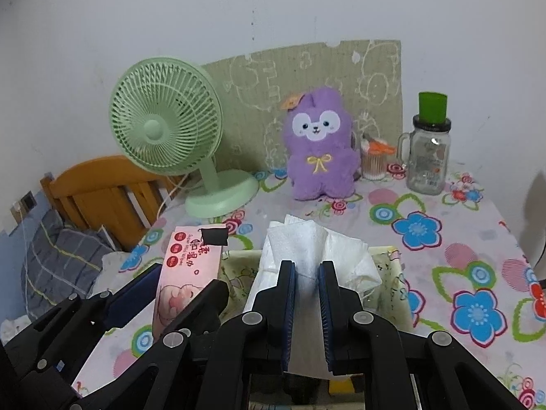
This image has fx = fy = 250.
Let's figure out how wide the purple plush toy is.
Approx. 4.7 in

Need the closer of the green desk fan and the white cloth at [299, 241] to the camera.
The white cloth

